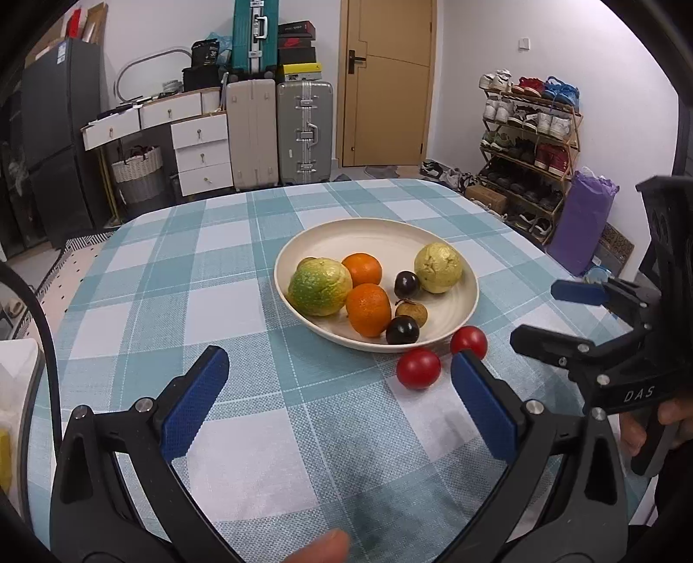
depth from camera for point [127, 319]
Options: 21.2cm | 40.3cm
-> 21.2cm
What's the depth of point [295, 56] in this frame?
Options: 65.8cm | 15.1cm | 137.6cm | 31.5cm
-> 137.6cm
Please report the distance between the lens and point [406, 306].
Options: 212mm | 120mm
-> 212mm
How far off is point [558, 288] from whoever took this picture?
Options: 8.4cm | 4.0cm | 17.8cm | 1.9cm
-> 17.8cm
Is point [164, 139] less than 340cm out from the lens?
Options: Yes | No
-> Yes
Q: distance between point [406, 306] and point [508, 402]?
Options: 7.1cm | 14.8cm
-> 14.8cm
